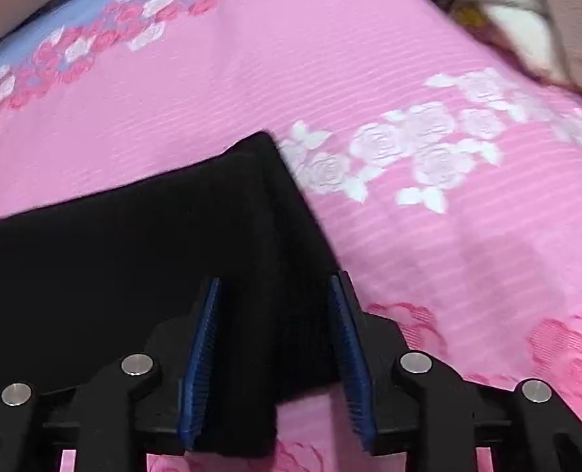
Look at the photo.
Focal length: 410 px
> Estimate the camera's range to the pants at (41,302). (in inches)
6.4 in
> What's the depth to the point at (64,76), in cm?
28.9 cm
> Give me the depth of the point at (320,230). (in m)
0.162 m
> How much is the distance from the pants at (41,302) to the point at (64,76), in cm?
22.1 cm
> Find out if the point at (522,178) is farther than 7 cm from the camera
yes
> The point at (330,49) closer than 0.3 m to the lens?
yes
